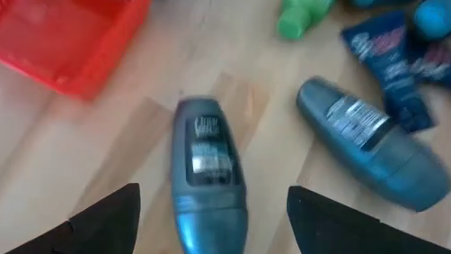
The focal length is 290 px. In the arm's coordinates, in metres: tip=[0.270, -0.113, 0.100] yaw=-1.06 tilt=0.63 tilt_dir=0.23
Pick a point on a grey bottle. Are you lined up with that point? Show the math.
Grey bottle: pixel (207, 179)
Spot straight below the gripper: (183, 205)
Offset right in the image ≈ 0.013 m
Offset up in the image ≈ 0.015 m
Image right, in the arm's axes = (cos(yaw), sin(yaw)) = (cos(-1.06), sin(-1.06)) = (0.489, -0.872)
Image up, in the arm's axes = (-sin(yaw), cos(yaw)) = (0.872, 0.489)
Move = offset right * image right + offset up * image up = 0.013 * (0.489, -0.872) + 0.015 * (0.872, 0.489) = (0.019, -0.004) m
New position = tip + move = (0.270, -0.113) + (0.019, -0.004) = (0.289, -0.117) m
Length of the move = sqrt(0.019^2 + (-0.004)^2) = 0.019 m
Lined up (within 0.02 m)? 0.019 < 0.02, so yes
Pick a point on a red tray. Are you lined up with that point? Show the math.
Red tray: pixel (41, 31)
Spot straight below the gripper: (183, 205)
Offset right in the image ≈ -0.104 m
Offset up in the image ≈ 0.128 m
Image right, in the arm's axes = (cos(yaw), sin(yaw)) = (cos(-1.06), sin(-1.06)) = (0.489, -0.872)
Image up, in the arm's axes = (-sin(yaw), cos(yaw)) = (0.872, 0.489)
Move = offset right * image right + offset up * image up = -0.104 * (0.489, -0.872) + 0.128 * (0.872, 0.489) = (0.061, 0.153) m
New position = tip + move = (0.270, -0.113) + (0.061, 0.153) = (0.331, 0.040) m
Length of the move = sqrt(0.061^2 + 0.153^2) = 0.165 m
Lined up (within 0.02 m)? 0.165 >= 0.02, so no
